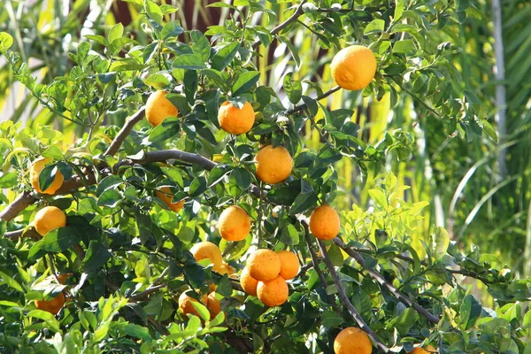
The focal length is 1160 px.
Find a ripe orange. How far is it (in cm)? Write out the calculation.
Location: (353, 67)
Opposite edges: (335, 82), (372, 51)
Apparent size = sqrt((372 - 335)^2 + (82 - 51)^2) = 48 px
Actual size: about 7.9 cm
Depth = focal length * actual size / apparent size = 1160 * 7.9 / 48 = 190.9 cm
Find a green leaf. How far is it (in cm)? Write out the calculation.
Location: (56, 241)
Opposite edges: (27, 255), (77, 233)
Apparent size = sqrt((77 - 27)^2 + (255 - 233)^2) = 55 px
Actual size: about 9.2 cm
Depth = focal length * actual size / apparent size = 1160 * 9.2 / 55 = 194.0 cm
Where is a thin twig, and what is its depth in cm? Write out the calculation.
Location: (348, 301)
Opposite edges: (303, 221), (386, 352)
Apparent size = sqrt((386 - 303)^2 + (352 - 221)^2) = 155 px
Actual size: about 25.6 cm
Depth = focal length * actual size / apparent size = 1160 * 25.6 / 155 = 191.6 cm
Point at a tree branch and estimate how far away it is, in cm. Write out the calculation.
Location: (386, 282)
Opposite edges: (334, 239), (436, 323)
Apparent size = sqrt((436 - 334)^2 + (323 - 239)^2) = 132 px
Actual size: about 23.0 cm
Depth = focal length * actual size / apparent size = 1160 * 23.0 / 132 = 202.1 cm
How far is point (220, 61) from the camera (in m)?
1.857
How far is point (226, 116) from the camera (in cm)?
181.3
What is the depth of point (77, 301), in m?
2.004
